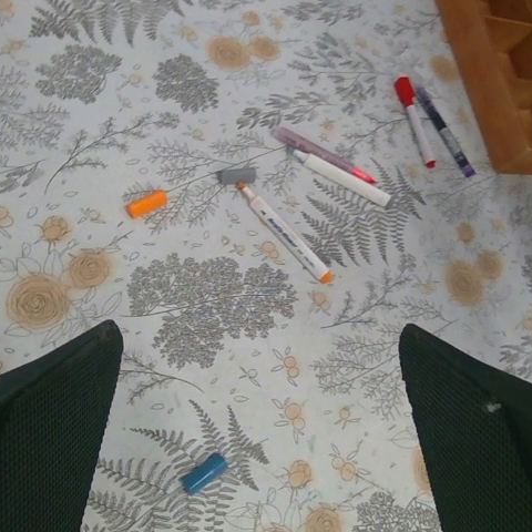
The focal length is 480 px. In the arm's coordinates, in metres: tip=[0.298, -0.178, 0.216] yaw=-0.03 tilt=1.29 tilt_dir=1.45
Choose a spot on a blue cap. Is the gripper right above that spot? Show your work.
Blue cap: pixel (213, 466)
Spot straight below the gripper: (171, 408)
Error right in the image ≈ 0.030 m
Error up in the image ≈ -0.037 m
Image right, in the arm's axes = (cos(yaw), sin(yaw)) = (cos(-0.03), sin(-0.03)) = (1.000, -0.030)
Image up, in the arm's axes = (-sin(yaw), cos(yaw)) = (0.030, 1.000)
Move = error right × image right + error up × image up = 0.030 × (1.000, -0.030) + (-0.037) × (0.030, 1.000) = (0.029, -0.038) m
Goal = tip + move = (0.298, -0.178) + (0.029, -0.038) = (0.327, -0.216) m
Length of the move = √(0.029² + (-0.038)²) = 0.048 m
Lined up (within 0.02 m)? 0.048 ≥ 0.02, so no
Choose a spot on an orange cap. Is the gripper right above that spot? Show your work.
Orange cap: pixel (154, 200)
Spot straight below the gripper: (171, 408)
Error right in the image ≈ -0.029 m
Error up in the image ≈ 0.153 m
Image right, in the arm's axes = (cos(yaw), sin(yaw)) = (cos(-0.03), sin(-0.03)) = (1.000, -0.030)
Image up, in the arm's axes = (-sin(yaw), cos(yaw)) = (0.030, 1.000)
Move = error right × image right + error up × image up = -0.029 × (1.000, -0.030) + 0.153 × (0.030, 1.000) = (-0.024, 0.154) m
Goal = tip + move = (0.298, -0.178) + (-0.024, 0.154) = (0.274, -0.024) m
Length of the move = √((-0.024)² + 0.154²) = 0.156 m
Lined up (within 0.02 m)? 0.156 ≥ 0.02, so no
